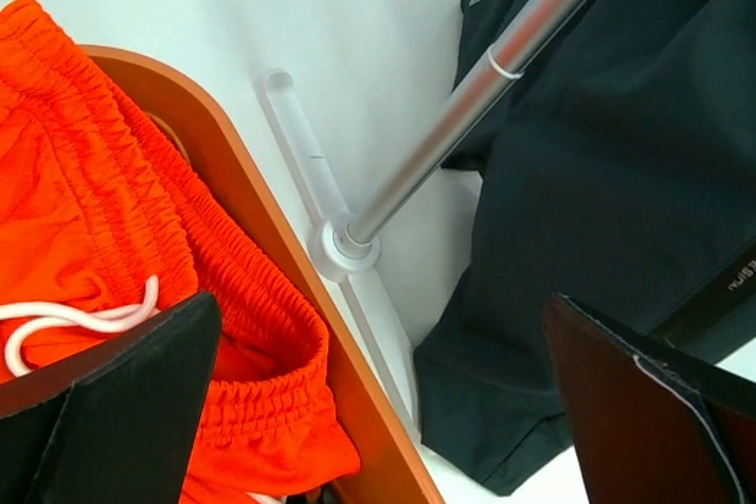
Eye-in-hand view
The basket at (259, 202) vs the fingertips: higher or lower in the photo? Higher
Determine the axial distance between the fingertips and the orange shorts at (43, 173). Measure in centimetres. 12.8
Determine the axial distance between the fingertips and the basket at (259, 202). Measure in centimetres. 13.3
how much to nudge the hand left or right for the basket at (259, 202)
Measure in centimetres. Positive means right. -7.2
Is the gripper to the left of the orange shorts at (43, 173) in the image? No
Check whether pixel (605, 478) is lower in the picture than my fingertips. Yes
